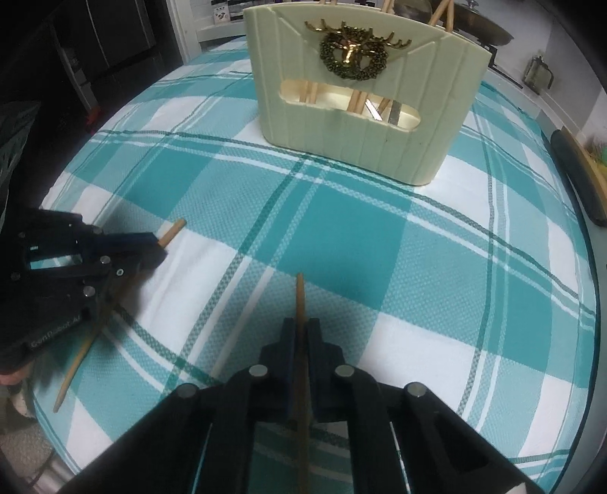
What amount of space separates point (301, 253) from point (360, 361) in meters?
0.07

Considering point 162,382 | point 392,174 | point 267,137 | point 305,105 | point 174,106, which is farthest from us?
point 174,106

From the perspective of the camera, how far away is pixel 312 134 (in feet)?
0.52

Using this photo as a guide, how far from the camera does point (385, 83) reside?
0.322 feet

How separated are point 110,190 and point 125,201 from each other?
0.04 m

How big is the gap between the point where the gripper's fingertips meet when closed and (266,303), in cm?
2.4

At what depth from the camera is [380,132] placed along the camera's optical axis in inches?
5.24

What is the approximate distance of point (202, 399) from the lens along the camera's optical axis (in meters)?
0.07

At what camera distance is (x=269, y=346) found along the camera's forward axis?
0.10 meters

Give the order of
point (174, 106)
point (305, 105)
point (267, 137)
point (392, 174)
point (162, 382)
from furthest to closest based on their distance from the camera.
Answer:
point (174, 106)
point (267, 137)
point (392, 174)
point (305, 105)
point (162, 382)

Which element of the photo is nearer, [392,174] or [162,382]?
[162,382]

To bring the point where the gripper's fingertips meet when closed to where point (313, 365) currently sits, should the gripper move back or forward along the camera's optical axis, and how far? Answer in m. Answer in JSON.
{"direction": "back", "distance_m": 0.044}

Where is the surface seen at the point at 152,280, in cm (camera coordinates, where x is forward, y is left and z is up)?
(13.8, 10.2, -1.2)

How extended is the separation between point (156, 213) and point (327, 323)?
156 mm

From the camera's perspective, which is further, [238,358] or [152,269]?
[152,269]

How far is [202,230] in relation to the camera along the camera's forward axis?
15.2cm

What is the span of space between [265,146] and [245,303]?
0.14m

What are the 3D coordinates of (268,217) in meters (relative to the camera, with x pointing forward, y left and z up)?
(0.154, 0.021, 0.031)

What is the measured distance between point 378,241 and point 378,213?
0.074ft

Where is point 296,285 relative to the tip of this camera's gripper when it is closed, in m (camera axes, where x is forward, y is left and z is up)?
(0.005, 0.003, 0.024)

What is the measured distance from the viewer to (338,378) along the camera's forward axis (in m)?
0.07

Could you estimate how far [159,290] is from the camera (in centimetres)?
13.5

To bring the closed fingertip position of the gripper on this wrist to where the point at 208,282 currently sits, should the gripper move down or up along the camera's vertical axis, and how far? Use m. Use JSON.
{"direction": "up", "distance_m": 0.024}

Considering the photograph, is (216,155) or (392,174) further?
(216,155)

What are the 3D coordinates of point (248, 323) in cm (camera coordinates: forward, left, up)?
(12.7, 2.9, -3.4)

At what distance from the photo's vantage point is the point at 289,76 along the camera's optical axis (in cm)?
11.7

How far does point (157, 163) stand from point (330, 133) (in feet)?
0.56
